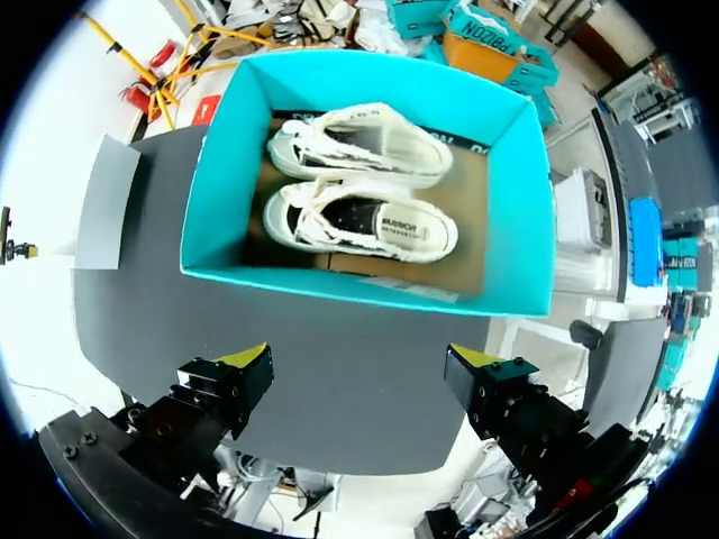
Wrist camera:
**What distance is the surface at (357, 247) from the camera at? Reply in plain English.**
The distance between the lens and the surface at (357, 247) is 0.269 metres.

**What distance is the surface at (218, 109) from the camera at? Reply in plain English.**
The distance between the lens and the surface at (218, 109) is 0.193 metres.

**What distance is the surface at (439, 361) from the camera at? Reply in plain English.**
The distance between the lens and the surface at (439, 361) is 0.356 metres.

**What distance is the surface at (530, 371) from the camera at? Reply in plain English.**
The distance between the lens and the surface at (530, 371) is 0.068 metres.

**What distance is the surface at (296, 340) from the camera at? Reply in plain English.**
The distance between the lens and the surface at (296, 340) is 0.348 metres.

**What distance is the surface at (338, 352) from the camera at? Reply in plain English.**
The distance between the lens and the surface at (338, 352) is 0.350 metres.

